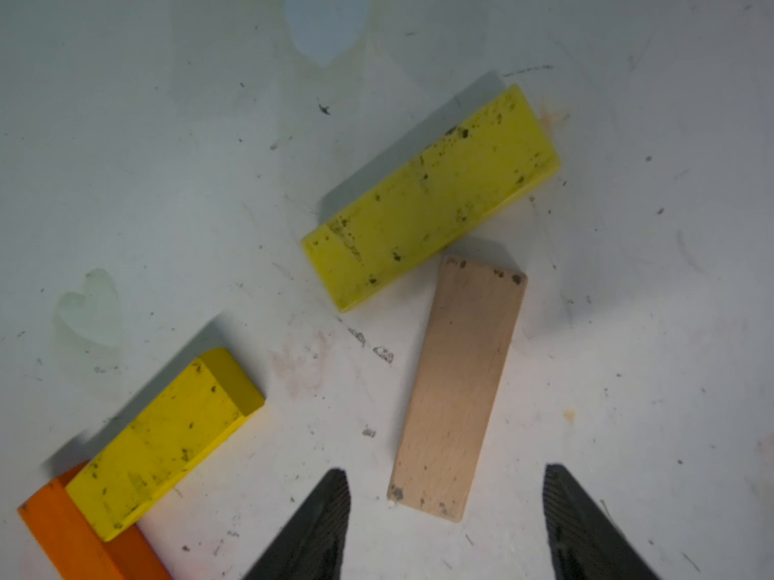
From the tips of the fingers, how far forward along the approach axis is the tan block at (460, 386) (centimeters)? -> 3.4 centimeters from the fingertips.
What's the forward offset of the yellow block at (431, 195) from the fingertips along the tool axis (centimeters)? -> Around 5.8 centimeters forward.
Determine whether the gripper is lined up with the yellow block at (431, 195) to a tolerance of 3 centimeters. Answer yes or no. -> no
